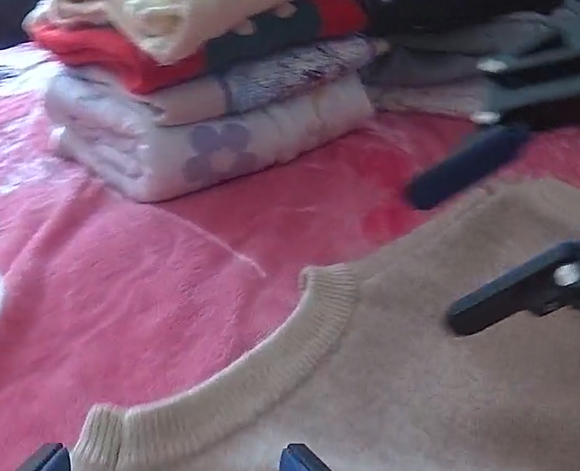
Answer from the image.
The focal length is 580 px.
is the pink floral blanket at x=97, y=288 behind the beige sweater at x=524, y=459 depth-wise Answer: Yes
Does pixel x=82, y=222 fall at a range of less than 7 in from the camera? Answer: No
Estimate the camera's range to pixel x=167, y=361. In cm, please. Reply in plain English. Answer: In camera coordinates, pixel x=167, y=361 has a depth of 25.0 cm.
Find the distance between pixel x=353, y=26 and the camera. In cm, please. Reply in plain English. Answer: Pixel x=353, y=26 appears at a camera distance of 40.5 cm.
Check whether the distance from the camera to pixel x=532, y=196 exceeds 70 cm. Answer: No
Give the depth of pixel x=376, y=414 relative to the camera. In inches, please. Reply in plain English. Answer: Measured from the camera, pixel x=376, y=414 is 8.6 in away.
